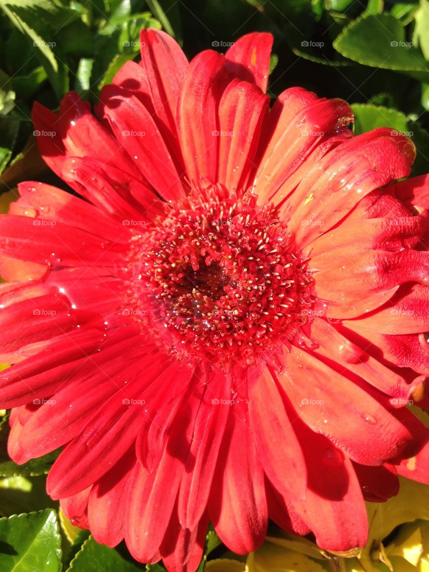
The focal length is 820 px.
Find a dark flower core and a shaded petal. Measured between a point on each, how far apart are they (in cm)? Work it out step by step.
Dark flower core: at (222, 277), depth ≈ 20.2 cm
Shaded petal: at (239, 488), depth ≈ 15.5 cm
Offset in the image plane ≈ 4.0 cm
Depth offset = 20.2 − 15.5 = 4.7 cm
Straight-line distance = √(offset in the image plane² + depth offset²) = √(4.0² + 4.7²) = 6.2 cm
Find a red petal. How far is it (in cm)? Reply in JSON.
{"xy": [203, 455], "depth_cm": 15.7}
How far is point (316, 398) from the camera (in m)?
0.156
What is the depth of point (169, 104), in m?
0.180
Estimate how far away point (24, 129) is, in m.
0.187
